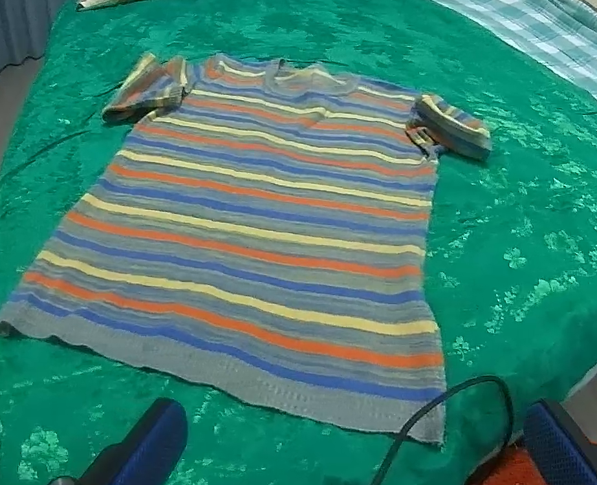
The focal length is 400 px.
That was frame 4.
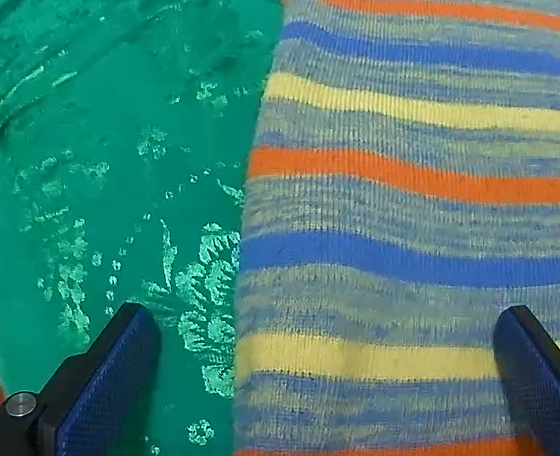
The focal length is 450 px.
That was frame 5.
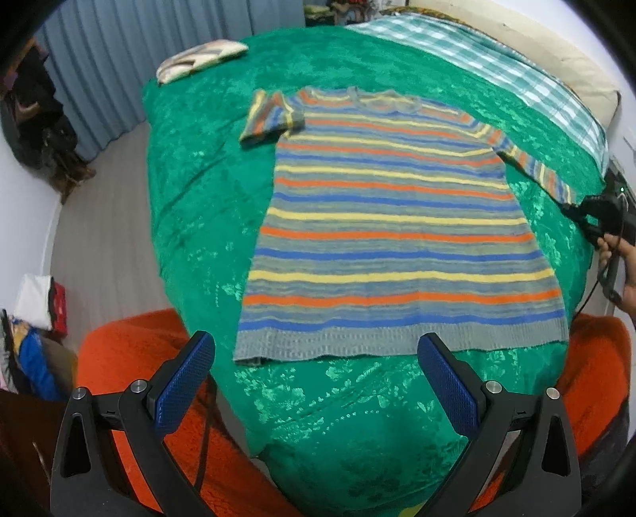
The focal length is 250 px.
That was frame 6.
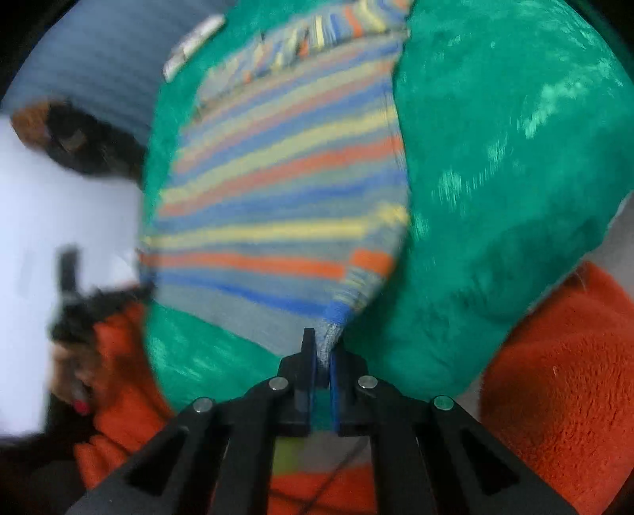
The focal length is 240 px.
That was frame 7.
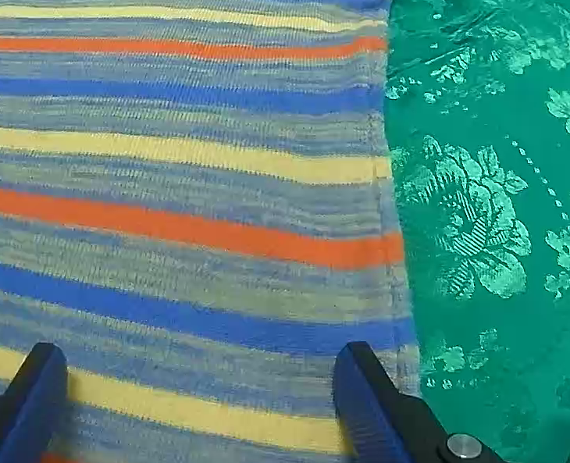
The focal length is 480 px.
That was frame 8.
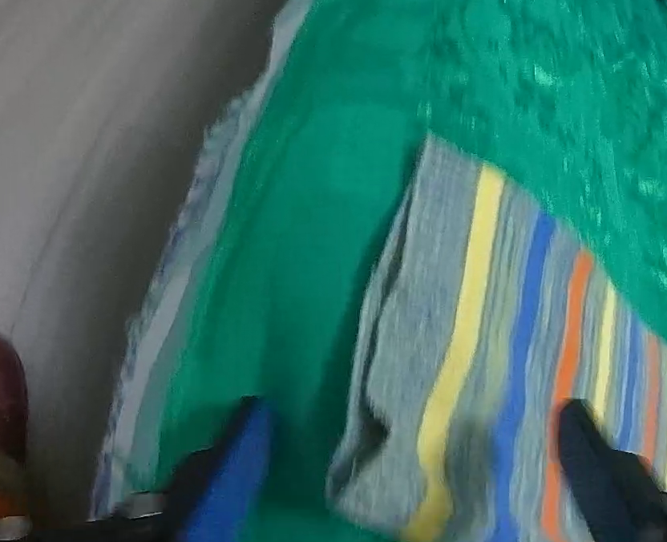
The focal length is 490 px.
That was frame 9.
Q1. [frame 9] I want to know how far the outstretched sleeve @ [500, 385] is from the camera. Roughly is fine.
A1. 0.11 m.

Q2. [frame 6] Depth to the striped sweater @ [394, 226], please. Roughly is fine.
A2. 0.25 m.

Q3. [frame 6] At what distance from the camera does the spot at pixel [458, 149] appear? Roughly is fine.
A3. 0.32 m.

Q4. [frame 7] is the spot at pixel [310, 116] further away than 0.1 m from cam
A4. Yes.

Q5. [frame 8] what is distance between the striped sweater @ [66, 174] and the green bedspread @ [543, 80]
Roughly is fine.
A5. 0.20 m.

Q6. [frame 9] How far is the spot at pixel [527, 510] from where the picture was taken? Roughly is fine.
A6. 0.10 m.

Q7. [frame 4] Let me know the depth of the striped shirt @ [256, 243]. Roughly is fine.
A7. 0.34 m.

